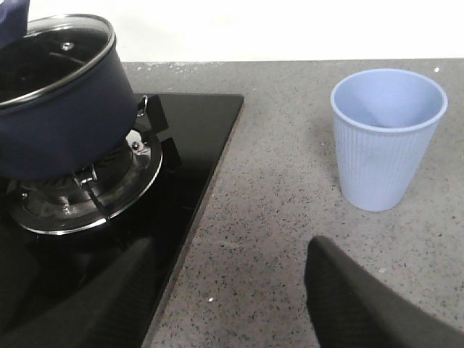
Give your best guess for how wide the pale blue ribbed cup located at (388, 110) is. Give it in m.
Roughly 0.077 m.
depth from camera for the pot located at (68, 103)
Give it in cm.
Roughly 29.0 cm.
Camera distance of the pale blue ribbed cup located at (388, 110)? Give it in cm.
Roughly 31.7 cm.
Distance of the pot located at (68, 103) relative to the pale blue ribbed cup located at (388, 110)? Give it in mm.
Roughly 271 mm.
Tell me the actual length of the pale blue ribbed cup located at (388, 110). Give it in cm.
Roughly 11.9 cm.
